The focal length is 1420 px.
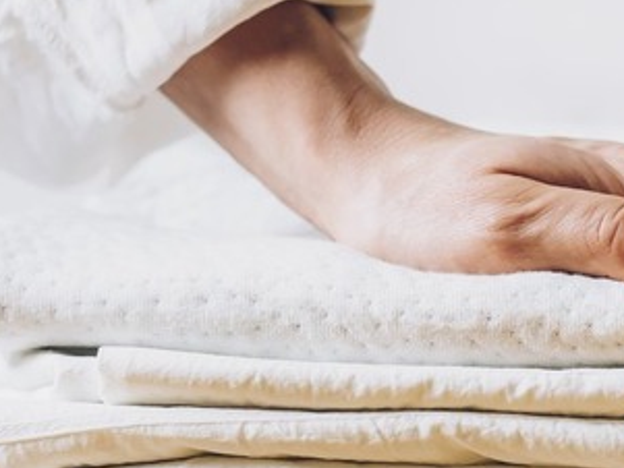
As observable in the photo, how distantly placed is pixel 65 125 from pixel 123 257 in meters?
0.15

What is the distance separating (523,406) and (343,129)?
6.1 inches

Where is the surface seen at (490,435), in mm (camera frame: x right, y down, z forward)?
(58, 66, 457)

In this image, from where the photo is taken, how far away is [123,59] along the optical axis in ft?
1.95

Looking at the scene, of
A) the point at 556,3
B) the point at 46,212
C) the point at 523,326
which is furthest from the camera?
the point at 556,3

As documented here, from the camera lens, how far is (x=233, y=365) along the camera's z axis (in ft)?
1.56

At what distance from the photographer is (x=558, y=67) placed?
129cm

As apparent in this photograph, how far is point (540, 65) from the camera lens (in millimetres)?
1289

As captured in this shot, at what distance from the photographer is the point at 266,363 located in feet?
1.56

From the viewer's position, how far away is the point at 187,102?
0.61 meters

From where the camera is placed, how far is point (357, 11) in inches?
24.0

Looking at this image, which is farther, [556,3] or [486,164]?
[556,3]

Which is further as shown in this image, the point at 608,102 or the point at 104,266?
the point at 608,102

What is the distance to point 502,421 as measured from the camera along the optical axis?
1.50 feet

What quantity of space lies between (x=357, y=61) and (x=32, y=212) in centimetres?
15

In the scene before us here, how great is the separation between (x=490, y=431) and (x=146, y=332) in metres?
0.13

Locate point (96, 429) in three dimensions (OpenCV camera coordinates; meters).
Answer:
(-0.07, 0.07, 0.48)

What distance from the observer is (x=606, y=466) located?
0.46m

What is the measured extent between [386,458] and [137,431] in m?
0.08

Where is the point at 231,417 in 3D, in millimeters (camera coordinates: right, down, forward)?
(-27, 61, 474)

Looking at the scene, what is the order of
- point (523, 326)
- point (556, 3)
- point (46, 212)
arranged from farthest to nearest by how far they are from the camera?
point (556, 3) → point (46, 212) → point (523, 326)

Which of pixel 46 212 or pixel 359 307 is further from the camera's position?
pixel 46 212

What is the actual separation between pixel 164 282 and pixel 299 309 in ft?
0.17
